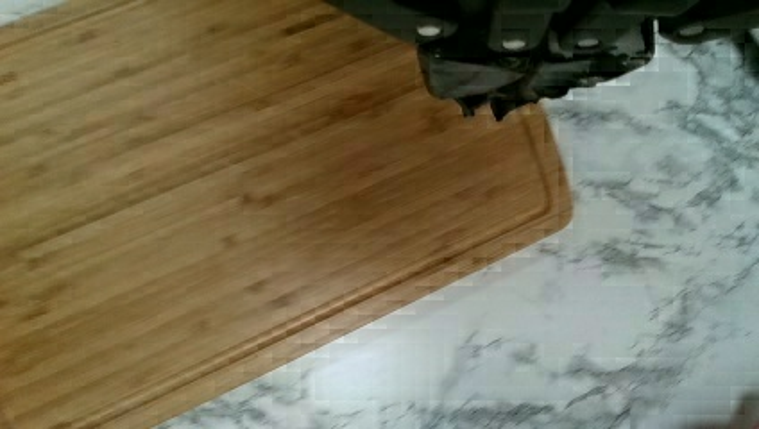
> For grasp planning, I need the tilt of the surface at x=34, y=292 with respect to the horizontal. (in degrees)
2°
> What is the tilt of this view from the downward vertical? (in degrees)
10°
